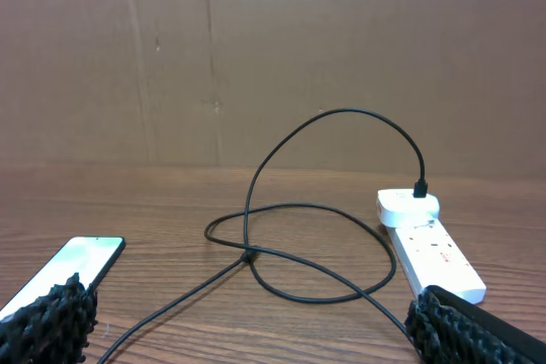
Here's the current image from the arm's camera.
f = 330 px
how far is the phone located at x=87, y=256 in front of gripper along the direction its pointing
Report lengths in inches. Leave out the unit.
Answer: 9.7
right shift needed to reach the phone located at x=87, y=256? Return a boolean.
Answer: false
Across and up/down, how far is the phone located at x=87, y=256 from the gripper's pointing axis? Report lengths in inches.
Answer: left by 8.3, down by 6.9
